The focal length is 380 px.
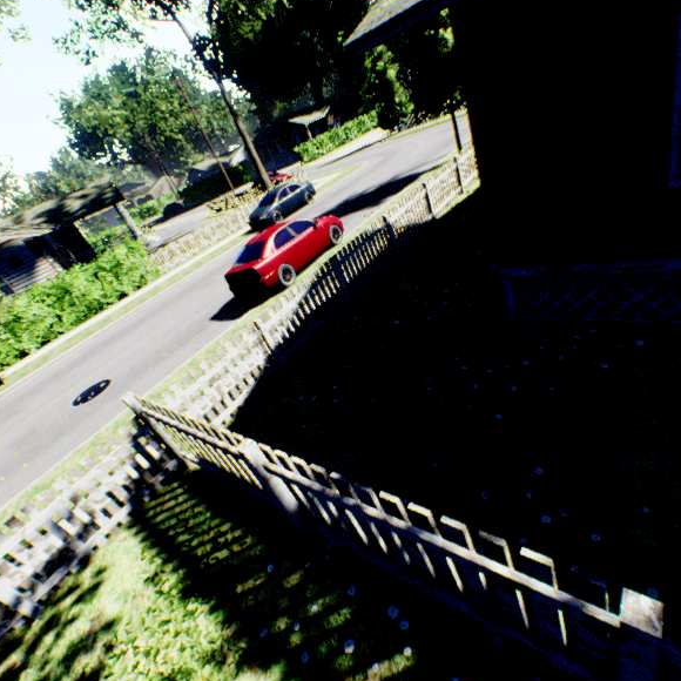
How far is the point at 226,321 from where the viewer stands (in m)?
11.9

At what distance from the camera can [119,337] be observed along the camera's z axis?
48.5 ft

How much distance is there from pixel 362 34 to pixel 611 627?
200 inches

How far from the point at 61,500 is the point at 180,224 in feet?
150

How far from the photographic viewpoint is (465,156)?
1358cm

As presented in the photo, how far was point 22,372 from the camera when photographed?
1537 centimetres

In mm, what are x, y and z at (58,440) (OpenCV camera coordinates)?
(-6804, 2417, 9304)

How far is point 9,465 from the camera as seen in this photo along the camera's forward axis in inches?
361

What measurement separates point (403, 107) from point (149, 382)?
39098 millimetres

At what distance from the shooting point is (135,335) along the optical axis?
14.2 meters

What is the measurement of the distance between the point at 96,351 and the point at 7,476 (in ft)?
20.8

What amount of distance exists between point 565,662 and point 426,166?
70.4 ft

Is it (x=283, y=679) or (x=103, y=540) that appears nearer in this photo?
(x=283, y=679)

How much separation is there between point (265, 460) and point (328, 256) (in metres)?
10.1

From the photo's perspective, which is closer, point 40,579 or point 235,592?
point 235,592

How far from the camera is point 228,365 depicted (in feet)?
23.0

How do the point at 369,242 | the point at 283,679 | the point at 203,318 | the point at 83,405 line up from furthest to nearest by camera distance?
the point at 203,318 → the point at 83,405 → the point at 369,242 → the point at 283,679

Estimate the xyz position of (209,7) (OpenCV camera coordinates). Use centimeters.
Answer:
(-842, -2149, 2444)

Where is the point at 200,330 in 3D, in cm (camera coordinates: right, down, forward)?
(-442, -32, 1202)

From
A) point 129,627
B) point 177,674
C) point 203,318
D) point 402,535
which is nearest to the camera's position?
point 402,535

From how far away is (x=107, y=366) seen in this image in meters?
12.4

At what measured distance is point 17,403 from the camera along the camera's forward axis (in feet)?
42.0

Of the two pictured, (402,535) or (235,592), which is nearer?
(402,535)
